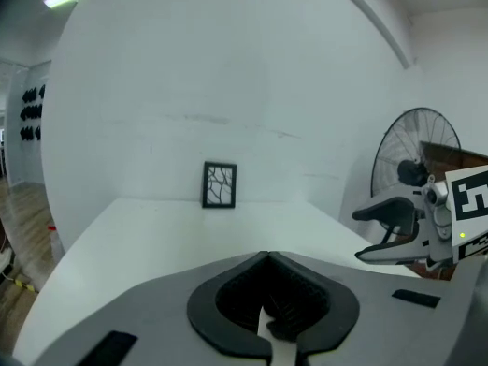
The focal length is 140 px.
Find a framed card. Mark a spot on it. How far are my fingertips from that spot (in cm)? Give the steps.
Where the fingertips would meet: at (273, 247), depth ≈ 11.0 cm
Framed card: at (220, 184), depth ≈ 47.0 cm
Forward = object depth - fingertip depth = 47.0 - 11.0 = 36.0 cm
Right of the fingertips ≈ -15.9 cm
Down from the fingertips ≈ -4.7 cm
Distance = √(forward² + right² + down²) = √(36.0² + (-15.9)² + (-4.7)²) = 39.6 cm
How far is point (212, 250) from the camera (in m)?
0.281
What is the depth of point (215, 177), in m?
0.464
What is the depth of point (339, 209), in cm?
82.6
